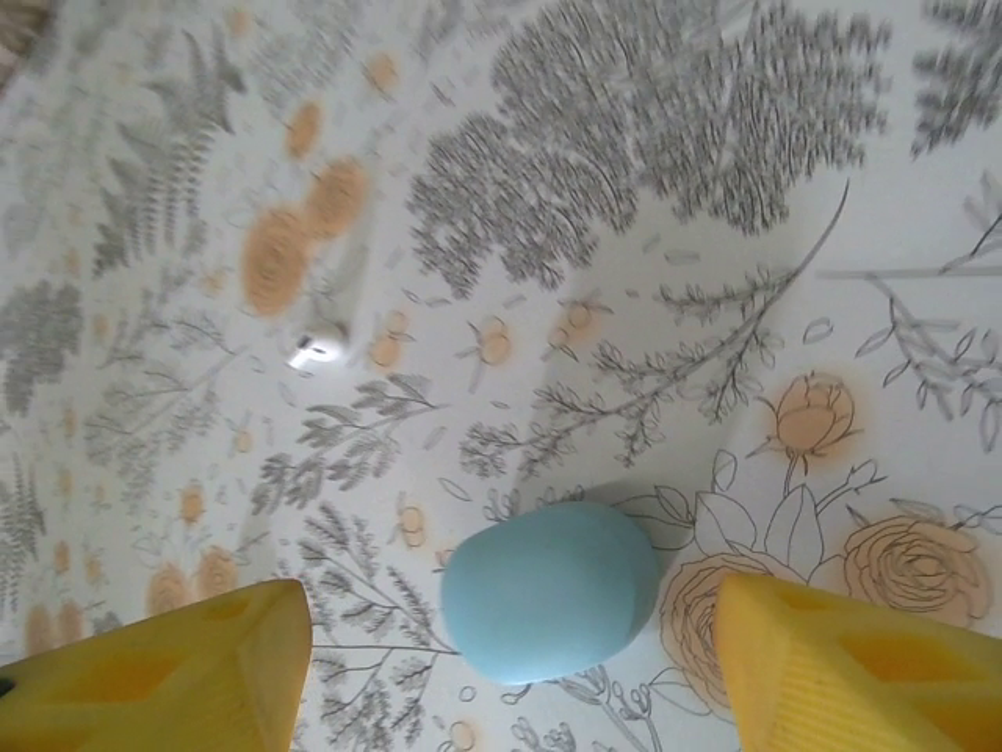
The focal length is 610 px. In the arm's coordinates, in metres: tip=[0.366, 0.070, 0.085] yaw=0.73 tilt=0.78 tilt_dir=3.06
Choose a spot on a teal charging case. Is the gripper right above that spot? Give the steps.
Teal charging case: pixel (548, 589)
Where the gripper would land: (682, 534)
Offset right in the picture ≈ -0.025 m
Offset up in the picture ≈ -0.011 m
Picture right, in the arm's axes = (cos(yaw), sin(yaw)) = (cos(0.73), sin(0.73)) = (0.745, 0.667)
Picture up, in the arm's axes = (-sin(yaw), cos(yaw)) = (-0.667, 0.745)
Move = offset right * picture right + offset up * picture up = -0.025 * (0.745, 0.667) + (-0.011) * (-0.667, 0.745) = (-0.011, -0.025) m
Goal = tip + move = (0.366, 0.070) + (-0.011, -0.025) = (0.355, 0.045) m
Length of the move = sqrt((-0.011)^2 + (-0.025)^2) = 0.027 m
Lined up (within 0.02 m)? 0.027 >= 0.02, so no
